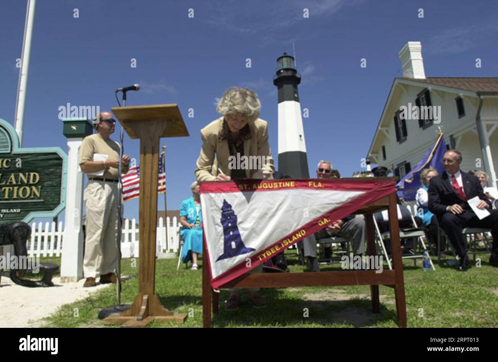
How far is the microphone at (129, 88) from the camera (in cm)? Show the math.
Opposite edges: (117, 89), (140, 87)
Actual span parallel to the image plane ≈ 21.2 cm
Span in the image = sqrt((140 - 117)^2 + (89 - 87)^2) = 23 px
Focal length ≈ 340 px
Depth = focal length * actual span / span in the image = 340 * 21.2 / 23 = 313.4 cm
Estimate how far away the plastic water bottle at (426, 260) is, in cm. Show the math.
Opposite edges: (425, 249), (427, 270)
Actual span parallel to the image plane ≈ 34.7 cm
Span in the image = sqrt((427 - 425)^2 + (270 - 249)^2) = 21 px
Depth = focal length * actual span / span in the image = 340 * 34.7 / 21 = 561.8 cm
